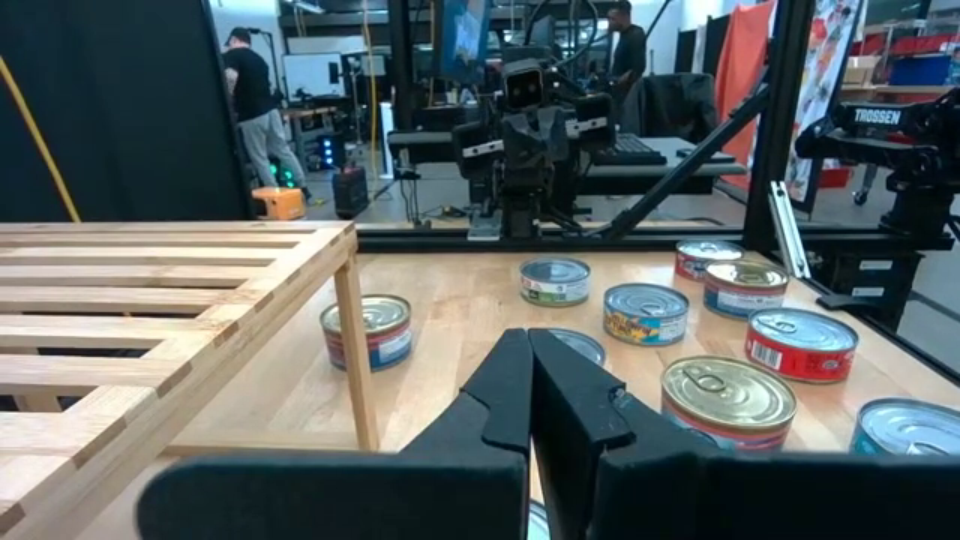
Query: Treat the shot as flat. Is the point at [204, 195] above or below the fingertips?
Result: The point at [204, 195] appears above the fingertips in the shot.
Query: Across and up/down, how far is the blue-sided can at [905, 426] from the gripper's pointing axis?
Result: Shift 26.2cm to the right and 14.3cm down.
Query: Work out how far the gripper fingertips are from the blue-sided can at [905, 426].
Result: Something like 34.0cm.
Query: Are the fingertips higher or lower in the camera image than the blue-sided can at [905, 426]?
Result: The fingertips are higher in the camera image.
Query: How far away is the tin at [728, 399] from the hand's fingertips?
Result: The gap is 27.1cm.
